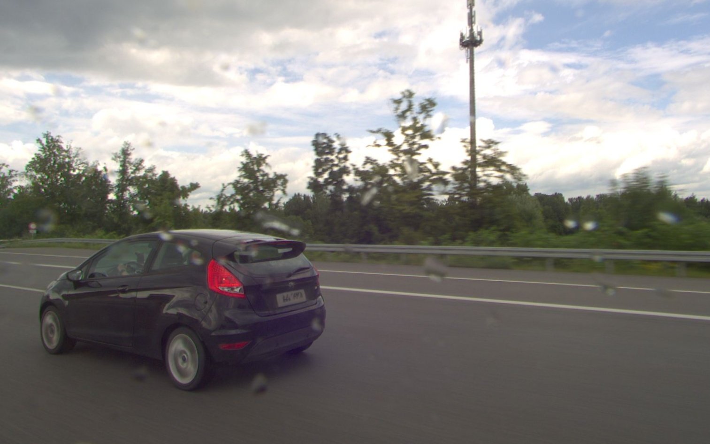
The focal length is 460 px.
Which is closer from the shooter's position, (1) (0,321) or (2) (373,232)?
(1) (0,321)

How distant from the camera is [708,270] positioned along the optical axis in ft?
53.5

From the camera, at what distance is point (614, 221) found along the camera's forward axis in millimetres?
18066

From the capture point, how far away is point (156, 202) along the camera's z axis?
165 ft

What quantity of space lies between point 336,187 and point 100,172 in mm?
40643

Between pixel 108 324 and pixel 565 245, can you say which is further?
pixel 565 245

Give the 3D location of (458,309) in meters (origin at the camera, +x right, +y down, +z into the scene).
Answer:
(1.91, 1.56, 8.46)

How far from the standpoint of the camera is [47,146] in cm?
6244

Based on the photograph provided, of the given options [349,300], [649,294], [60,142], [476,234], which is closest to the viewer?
[349,300]

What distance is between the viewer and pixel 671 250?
54.5 feet

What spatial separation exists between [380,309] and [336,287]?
16.4ft

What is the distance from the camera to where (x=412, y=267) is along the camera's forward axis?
1803 centimetres

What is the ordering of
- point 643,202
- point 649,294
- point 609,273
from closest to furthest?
point 649,294
point 609,273
point 643,202

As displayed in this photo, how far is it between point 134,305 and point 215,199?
40.1 metres

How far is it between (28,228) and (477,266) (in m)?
63.0

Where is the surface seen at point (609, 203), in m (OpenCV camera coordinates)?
(11.00, -0.77, 19.56)

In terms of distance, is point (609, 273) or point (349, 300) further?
point (609, 273)

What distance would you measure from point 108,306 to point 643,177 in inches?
816

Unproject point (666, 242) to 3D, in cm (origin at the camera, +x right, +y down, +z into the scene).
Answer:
(1263, 82, 1832)

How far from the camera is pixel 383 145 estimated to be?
2826 cm

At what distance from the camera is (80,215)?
63.5 meters

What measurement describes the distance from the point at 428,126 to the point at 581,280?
18255 mm

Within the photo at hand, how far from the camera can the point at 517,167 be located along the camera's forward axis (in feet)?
91.1
